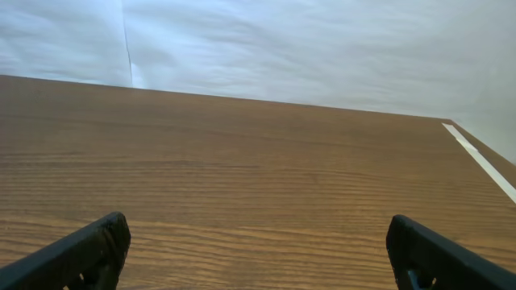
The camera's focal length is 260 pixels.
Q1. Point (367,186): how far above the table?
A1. Approximately 0.0 cm.

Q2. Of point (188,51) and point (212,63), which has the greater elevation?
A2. Point (188,51).

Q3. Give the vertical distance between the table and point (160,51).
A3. Approximately 9.2 cm.

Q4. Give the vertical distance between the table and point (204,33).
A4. Approximately 14.0 cm.

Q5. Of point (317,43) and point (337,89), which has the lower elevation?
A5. Point (337,89).

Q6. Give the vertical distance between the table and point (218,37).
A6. Approximately 13.5 cm.

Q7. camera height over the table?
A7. Approximately 25.4 cm.

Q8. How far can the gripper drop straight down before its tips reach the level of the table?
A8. Approximately 17.4 cm.

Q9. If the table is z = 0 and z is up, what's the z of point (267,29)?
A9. Approximately 16.3 cm.

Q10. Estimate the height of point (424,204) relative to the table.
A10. Approximately 0.0 cm.

